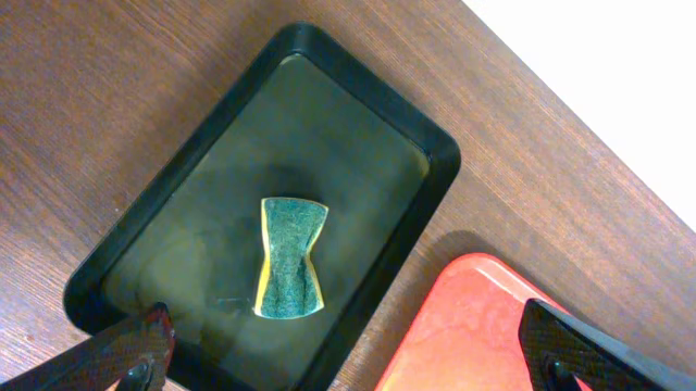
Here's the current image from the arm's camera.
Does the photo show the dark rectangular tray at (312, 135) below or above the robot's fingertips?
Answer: above
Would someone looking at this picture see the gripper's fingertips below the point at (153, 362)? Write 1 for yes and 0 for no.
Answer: 0
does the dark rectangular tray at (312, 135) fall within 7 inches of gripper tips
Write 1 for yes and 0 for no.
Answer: 0
